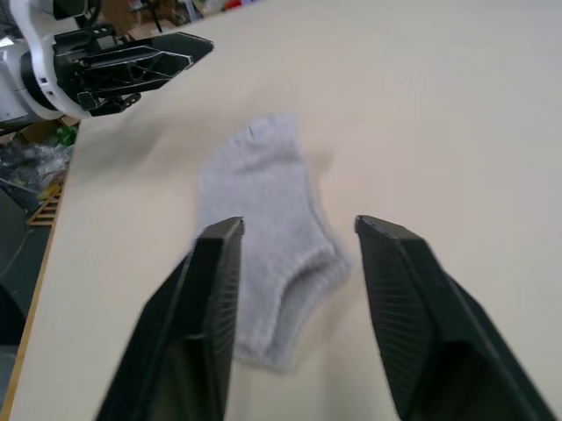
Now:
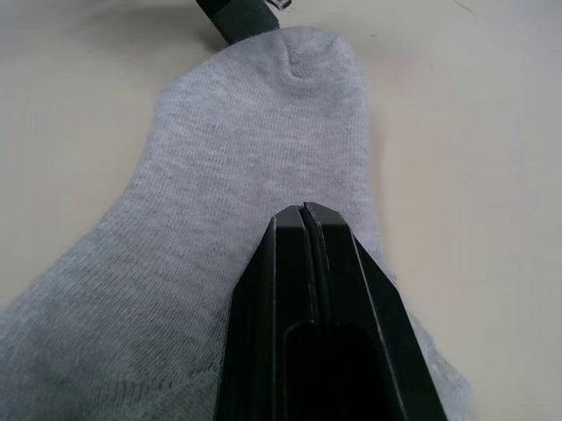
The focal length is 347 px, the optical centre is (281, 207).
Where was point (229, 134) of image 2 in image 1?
[257, 187]
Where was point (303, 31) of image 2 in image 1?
[283, 120]
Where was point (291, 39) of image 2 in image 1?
[278, 127]
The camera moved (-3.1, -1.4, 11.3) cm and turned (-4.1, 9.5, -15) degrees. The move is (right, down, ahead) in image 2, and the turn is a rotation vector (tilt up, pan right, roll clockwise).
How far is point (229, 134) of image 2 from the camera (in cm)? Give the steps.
Match in image 1: (257, 187)
Lens distortion: small
With the camera's turn undone = (257, 187) rotated by (4.1, -9.5, 15) degrees = (208, 148)
Parallax in x = 208 - 229 = -21 px
Pixels from centre = 208 - 281 = -73 px
Depth = (focal length × move right - pixels from centre × move ahead) / parallax = (347 × (-3.1) - (-73) × 11.3) / (-21) = (-1075.7 - (-824.9)) / (-21) = -250.8 / (-21) = 11.9 cm
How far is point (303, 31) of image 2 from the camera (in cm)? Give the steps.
Match in image 1: (283, 120)
Lens distortion: small
With the camera's turn undone = (283, 120) rotated by (4.1, -9.5, 15) degrees = (252, 89)
Parallax in y = 89 - 31 = 58 px
Pixels from centre = 89 - 207 = -118 px
Depth = (focal length × move down - pixels from centre × move ahead) / parallax = (347 × (-1.4) - (-118) × 11.3) / 58 = (-485.8 - (-1333.4)) / 58 = 847.6 / 58 = 14.6 cm
